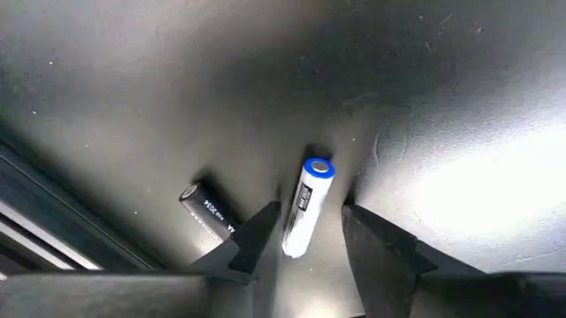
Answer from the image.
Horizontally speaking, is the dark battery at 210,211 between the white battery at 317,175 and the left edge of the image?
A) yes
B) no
A

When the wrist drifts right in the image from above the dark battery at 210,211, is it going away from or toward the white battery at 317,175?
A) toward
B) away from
A

